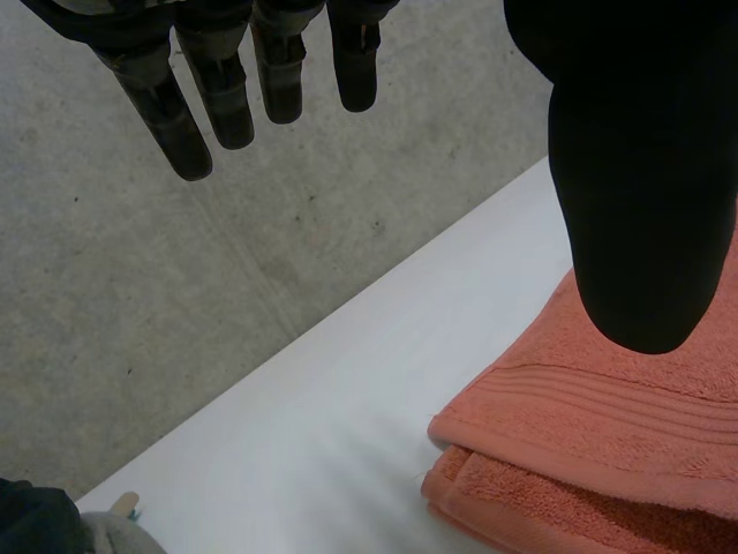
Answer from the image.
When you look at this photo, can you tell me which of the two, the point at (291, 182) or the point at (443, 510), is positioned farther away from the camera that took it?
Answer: The point at (291, 182), by depth.
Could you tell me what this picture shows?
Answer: A black robotic hand is held open above a white surface with a folded coral towel on it, with a grey speckled floor beyond.
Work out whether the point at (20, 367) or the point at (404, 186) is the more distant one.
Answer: The point at (404, 186), it's more distant.
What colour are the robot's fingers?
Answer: Black
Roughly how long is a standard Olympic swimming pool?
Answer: 50 metres
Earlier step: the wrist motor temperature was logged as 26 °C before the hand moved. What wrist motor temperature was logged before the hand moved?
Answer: The wrist motor temperature was logged as 26 °C.
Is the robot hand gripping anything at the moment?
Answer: No, its fingers look empty
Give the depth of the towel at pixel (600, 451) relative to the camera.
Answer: It's 226 mm away.
